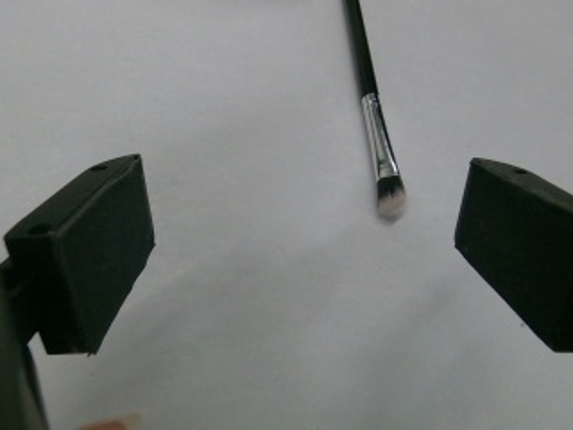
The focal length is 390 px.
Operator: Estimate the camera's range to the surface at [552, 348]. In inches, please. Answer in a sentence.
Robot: The surface at [552, 348] sits about 2.9 inches away.
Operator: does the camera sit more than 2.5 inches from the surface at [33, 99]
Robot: yes
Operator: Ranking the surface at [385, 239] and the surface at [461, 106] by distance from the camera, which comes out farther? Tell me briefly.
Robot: the surface at [461, 106]
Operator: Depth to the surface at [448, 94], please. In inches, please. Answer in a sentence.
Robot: I'd say 6.9 inches.
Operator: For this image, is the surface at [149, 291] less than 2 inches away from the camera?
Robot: no
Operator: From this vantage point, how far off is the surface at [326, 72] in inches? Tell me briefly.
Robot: Depth: 6.9 inches.
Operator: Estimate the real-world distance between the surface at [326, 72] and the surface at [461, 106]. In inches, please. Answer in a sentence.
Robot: I get 2.4 inches.
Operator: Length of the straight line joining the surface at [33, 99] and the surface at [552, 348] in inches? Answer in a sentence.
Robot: That's roughly 7.4 inches.
